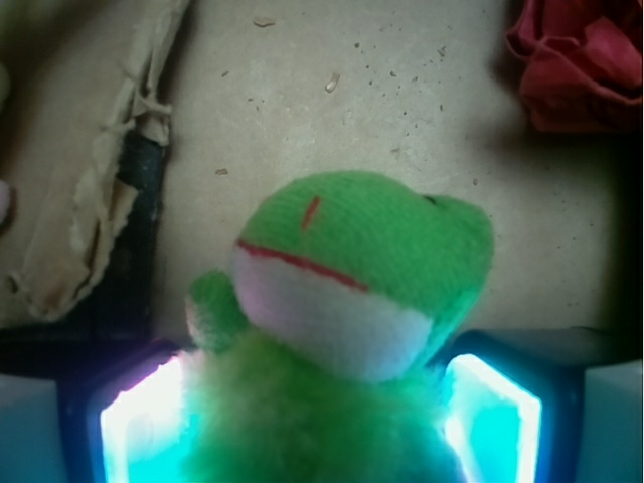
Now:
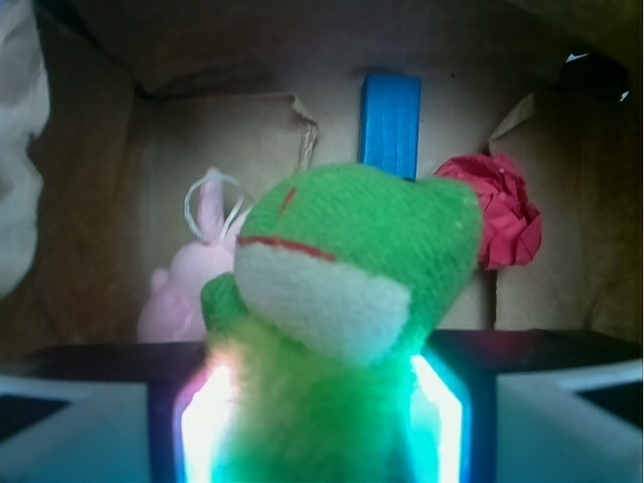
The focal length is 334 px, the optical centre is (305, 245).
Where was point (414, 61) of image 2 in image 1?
out of view
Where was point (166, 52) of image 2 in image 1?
out of view
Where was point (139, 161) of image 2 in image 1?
out of view
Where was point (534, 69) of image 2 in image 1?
out of view
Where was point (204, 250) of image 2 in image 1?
out of view
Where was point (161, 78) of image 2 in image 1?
out of view
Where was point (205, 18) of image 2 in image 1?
out of view
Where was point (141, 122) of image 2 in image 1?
out of view
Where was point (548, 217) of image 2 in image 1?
out of view
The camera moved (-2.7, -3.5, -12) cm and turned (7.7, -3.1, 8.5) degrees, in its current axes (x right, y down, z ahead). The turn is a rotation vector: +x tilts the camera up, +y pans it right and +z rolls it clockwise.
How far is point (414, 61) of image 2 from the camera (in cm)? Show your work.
Same point in image 1: out of view, so can't triangulate
Depth ≈ 18.8 cm
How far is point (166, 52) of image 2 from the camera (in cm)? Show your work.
Same point in image 1: out of view, so can't triangulate
Depth ≈ 16.7 cm
